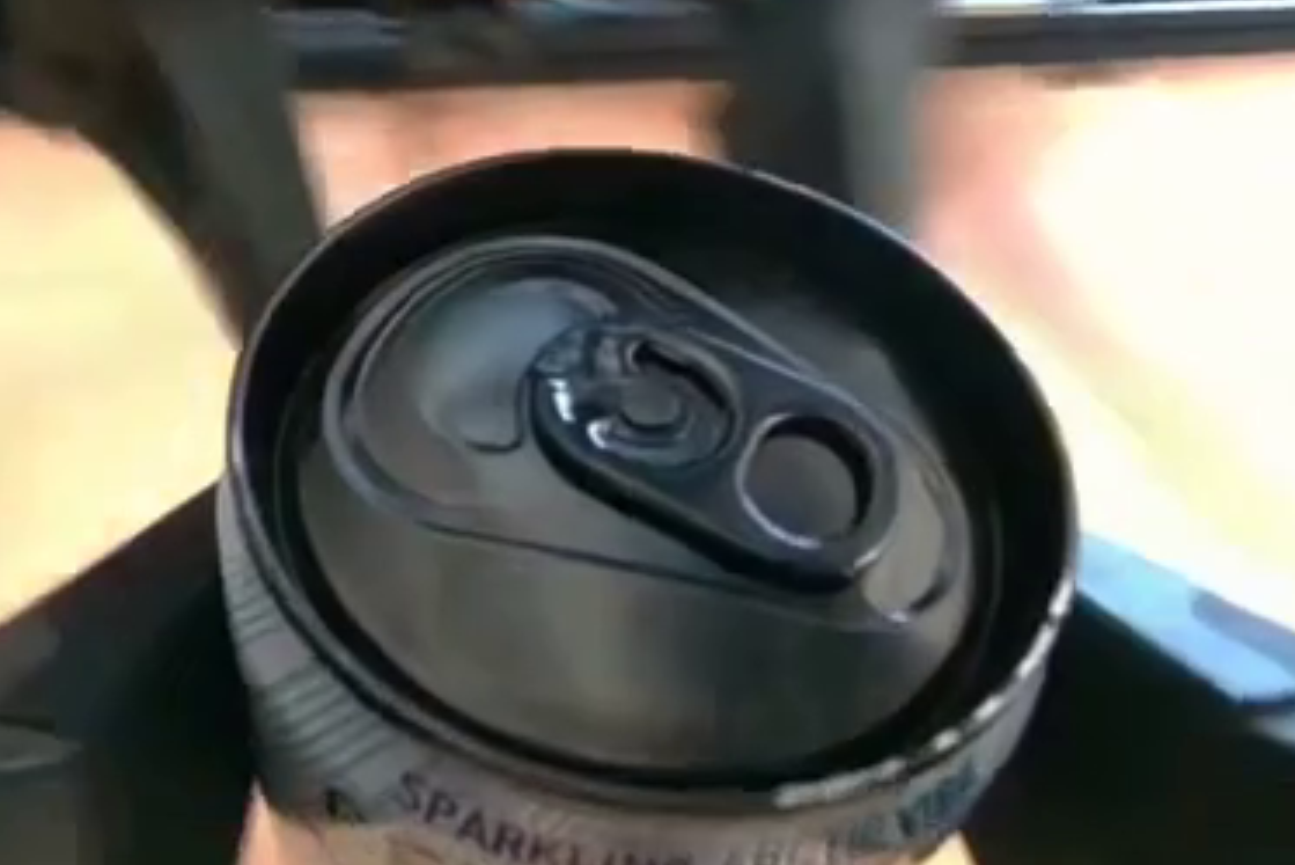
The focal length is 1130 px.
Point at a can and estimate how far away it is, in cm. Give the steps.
Location: (647, 498)
Edges: (220, 541), (1074, 541)
Size in pixels = 1074 − 220 = 854 px
Real size ≈ 5.6 cm
Depth = focal length × real size / size in pixels = 1130 × 5.6 / 854 = 7.4 cm
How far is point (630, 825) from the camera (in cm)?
6.5
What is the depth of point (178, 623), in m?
0.074
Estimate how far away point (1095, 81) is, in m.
0.444
